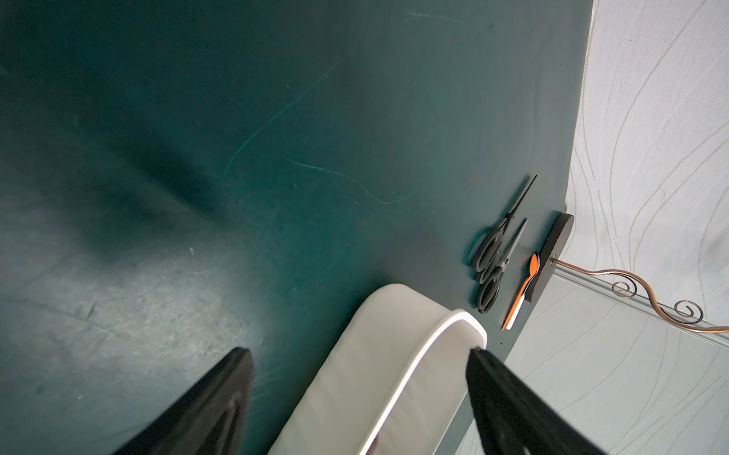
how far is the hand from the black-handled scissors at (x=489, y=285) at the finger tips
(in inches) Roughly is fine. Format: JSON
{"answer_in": 15}

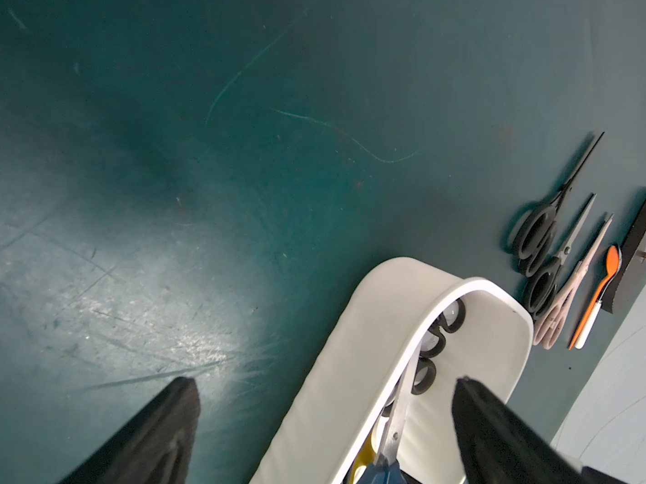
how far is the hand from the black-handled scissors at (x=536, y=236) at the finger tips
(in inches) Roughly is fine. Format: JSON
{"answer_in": 12}

